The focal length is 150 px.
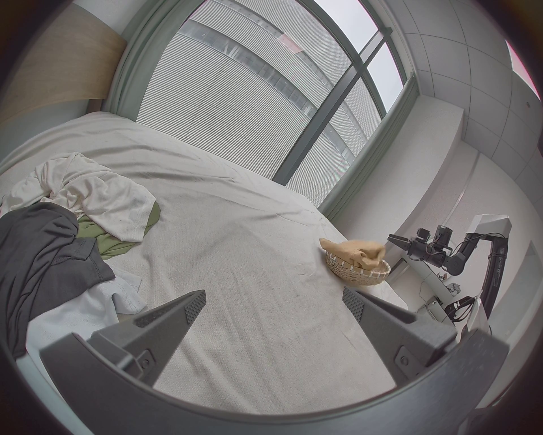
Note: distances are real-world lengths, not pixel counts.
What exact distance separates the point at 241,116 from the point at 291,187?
847 mm

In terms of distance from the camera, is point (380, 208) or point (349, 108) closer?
point (349, 108)

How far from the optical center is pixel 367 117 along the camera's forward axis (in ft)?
4.484

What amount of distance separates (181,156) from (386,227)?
2.151m

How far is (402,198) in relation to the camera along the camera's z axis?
4.766 feet

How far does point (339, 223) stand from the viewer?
78.90 inches

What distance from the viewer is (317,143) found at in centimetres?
134.1

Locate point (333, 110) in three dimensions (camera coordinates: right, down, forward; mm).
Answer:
(595, -1027, 1144)

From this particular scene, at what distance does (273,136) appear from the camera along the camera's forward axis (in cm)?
122.5

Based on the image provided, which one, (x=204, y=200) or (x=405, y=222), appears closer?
(x=204, y=200)

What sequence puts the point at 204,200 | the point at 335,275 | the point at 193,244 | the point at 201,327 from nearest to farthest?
the point at 201,327
the point at 193,244
the point at 204,200
the point at 335,275

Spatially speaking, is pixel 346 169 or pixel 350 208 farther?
pixel 350 208

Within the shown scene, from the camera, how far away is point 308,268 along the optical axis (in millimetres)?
448

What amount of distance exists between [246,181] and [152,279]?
2.385ft

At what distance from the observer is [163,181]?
0.369 meters

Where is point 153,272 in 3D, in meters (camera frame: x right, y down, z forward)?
(-0.187, 0.087, 0.184)

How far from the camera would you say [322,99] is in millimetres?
1163

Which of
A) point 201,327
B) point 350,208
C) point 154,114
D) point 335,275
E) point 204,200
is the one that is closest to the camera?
point 201,327

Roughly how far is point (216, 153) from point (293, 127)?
2.449 feet

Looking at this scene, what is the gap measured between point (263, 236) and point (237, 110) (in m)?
1.048

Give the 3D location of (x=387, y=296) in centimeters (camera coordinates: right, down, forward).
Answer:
(63.9, 43.5, 61.0)

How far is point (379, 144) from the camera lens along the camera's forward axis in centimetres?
153.1

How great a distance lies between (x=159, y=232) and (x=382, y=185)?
2266mm
